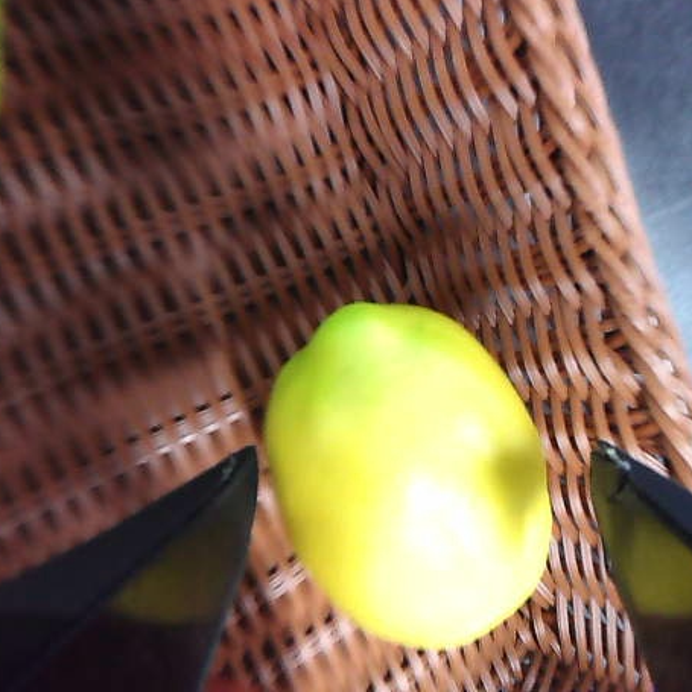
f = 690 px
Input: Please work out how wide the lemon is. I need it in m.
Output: Approximately 0.054 m.
